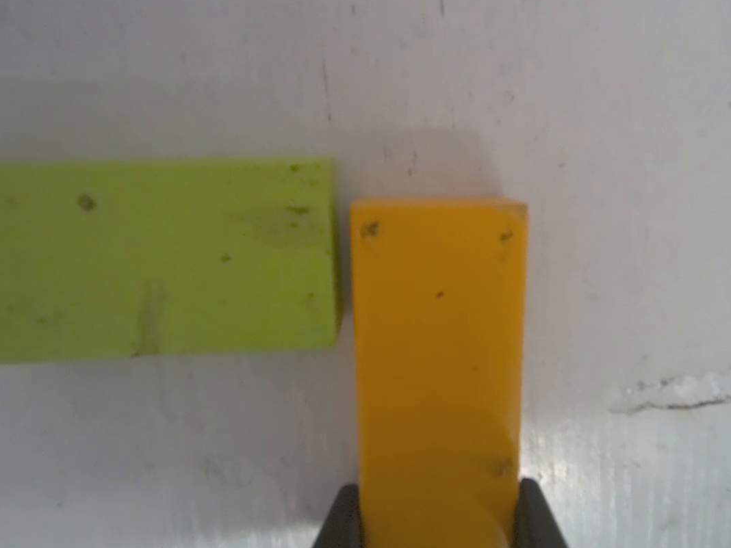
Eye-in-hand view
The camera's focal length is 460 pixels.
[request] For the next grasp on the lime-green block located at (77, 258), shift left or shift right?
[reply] left
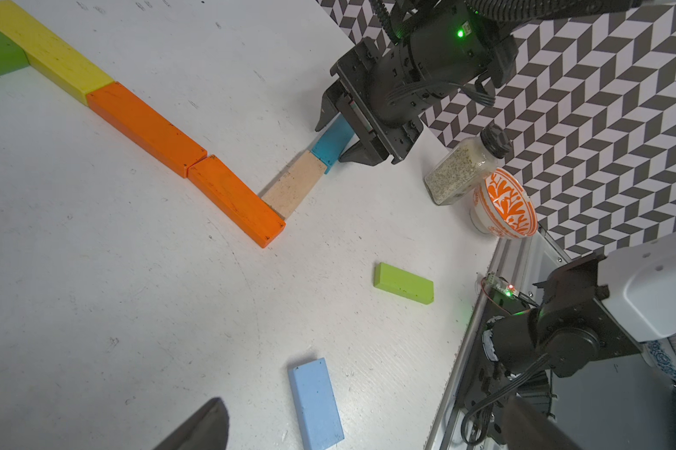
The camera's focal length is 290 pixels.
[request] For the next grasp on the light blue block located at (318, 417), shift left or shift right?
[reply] left
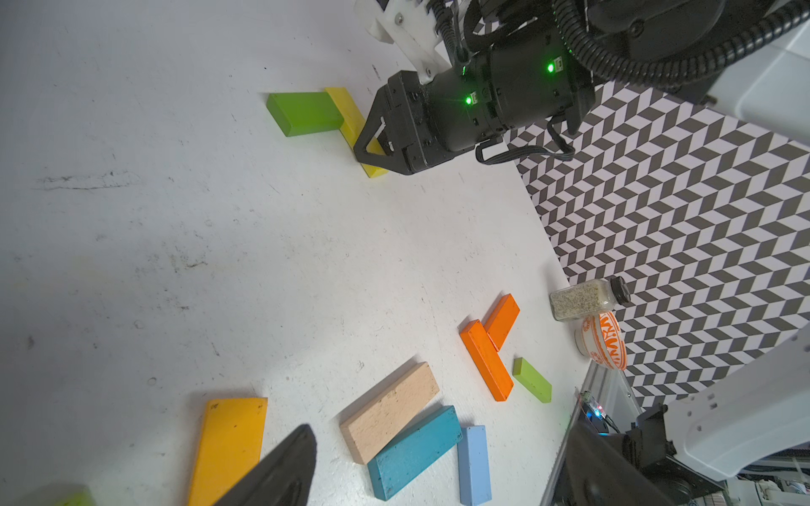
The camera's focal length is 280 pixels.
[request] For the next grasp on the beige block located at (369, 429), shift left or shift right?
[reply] left
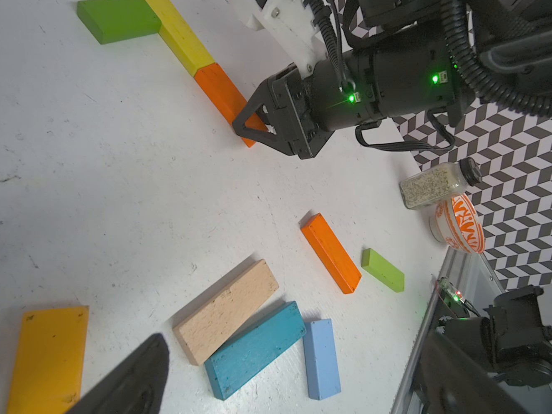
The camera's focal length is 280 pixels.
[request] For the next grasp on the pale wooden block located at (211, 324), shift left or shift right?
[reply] left
